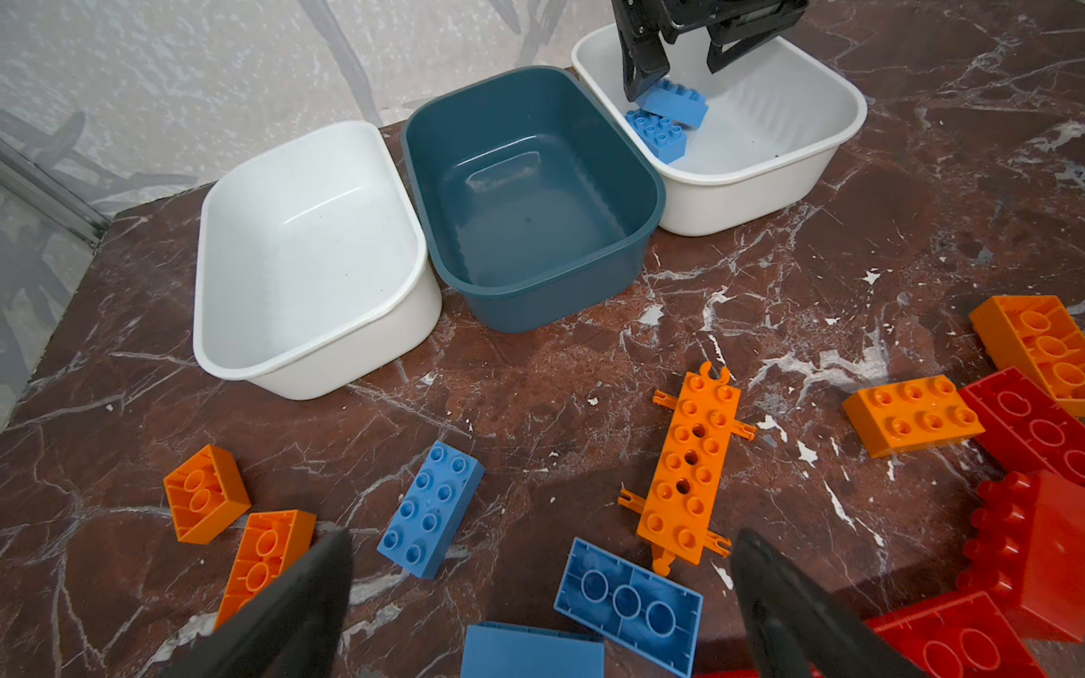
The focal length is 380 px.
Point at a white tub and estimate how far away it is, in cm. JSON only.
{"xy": [318, 295], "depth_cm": 34.4}
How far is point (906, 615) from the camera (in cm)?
16.6
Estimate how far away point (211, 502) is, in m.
0.241
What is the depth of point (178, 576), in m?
0.242
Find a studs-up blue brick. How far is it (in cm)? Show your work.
Location: (416, 540)
Edges: (404, 497), (459, 524)
Span in pixels = sqrt((459 - 404)^2 + (524 - 497)^2) = 61 px
Physical span ≈ 3.5 cm
Distance = focal length * physical span / span in pixels = 380 * 3.5 / 61 = 21.8 cm
